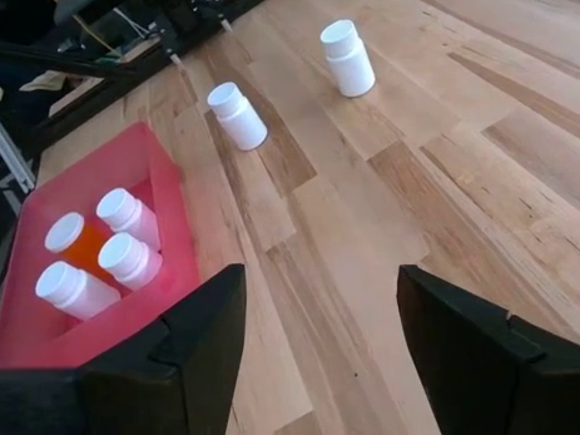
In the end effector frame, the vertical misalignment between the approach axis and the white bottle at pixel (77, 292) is 15 centimetres down.
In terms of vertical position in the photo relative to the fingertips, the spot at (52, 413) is further down.
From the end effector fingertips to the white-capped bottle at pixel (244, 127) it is 36 centimetres.
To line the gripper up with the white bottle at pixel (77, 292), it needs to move 20 centimetres to the left.
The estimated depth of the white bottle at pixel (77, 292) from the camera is 37 centimetres.
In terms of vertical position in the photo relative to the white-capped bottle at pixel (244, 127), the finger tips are further down.
